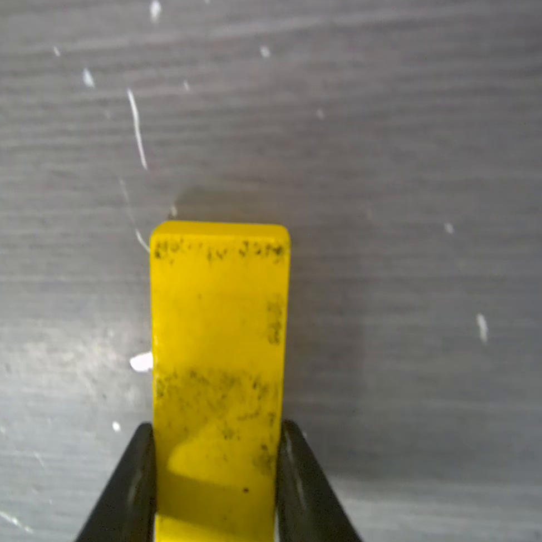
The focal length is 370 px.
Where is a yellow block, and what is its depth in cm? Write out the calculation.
Pixel: (220, 267)
Endpoints: (154, 389), (282, 389)
Size in the image = 282 − 154 = 128 px
Real size ≈ 2.8 cm
Distance from the camera = focal length × real size / size in the image = 370 × 2.8 / 128 = 8.1 cm
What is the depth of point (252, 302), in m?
0.078
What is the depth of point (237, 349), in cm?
8.0
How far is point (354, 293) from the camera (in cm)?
9.0
